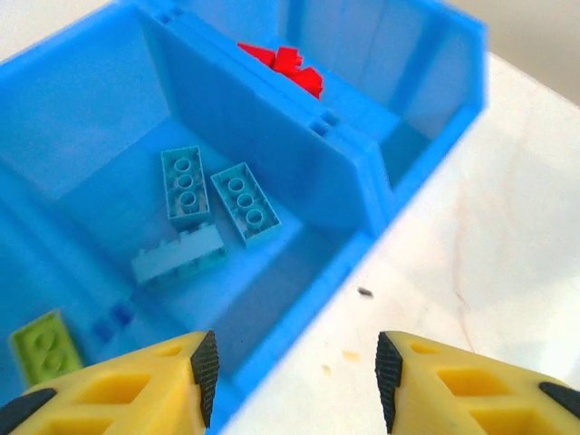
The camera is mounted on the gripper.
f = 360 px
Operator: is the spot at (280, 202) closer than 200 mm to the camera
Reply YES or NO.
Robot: NO
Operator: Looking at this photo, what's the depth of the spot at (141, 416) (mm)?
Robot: around 56 mm
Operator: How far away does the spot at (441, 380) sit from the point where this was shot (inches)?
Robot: around 2.6 in
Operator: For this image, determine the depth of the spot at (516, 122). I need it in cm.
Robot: around 37.1 cm
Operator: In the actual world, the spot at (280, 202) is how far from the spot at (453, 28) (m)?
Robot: around 0.189 m
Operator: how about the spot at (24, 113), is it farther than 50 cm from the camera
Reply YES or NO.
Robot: NO
